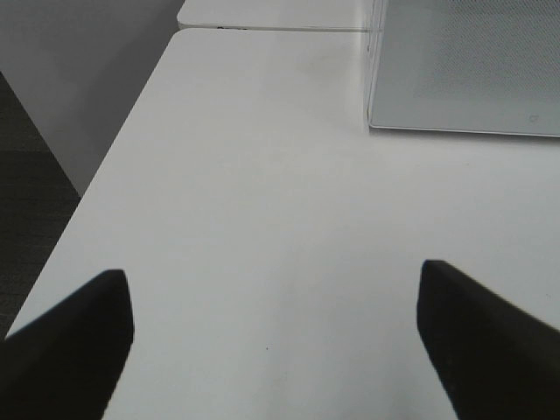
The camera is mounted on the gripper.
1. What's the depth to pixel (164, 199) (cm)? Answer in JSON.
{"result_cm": 46.2}
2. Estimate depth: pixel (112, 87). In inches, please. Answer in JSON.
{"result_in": 36.6}
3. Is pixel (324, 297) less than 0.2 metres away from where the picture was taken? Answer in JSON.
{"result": false}
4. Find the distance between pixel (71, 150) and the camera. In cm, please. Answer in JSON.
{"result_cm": 111.2}
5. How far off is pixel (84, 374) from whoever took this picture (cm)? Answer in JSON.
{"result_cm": 9.4}
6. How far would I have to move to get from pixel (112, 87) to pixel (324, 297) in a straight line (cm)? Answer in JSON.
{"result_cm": 74.9}
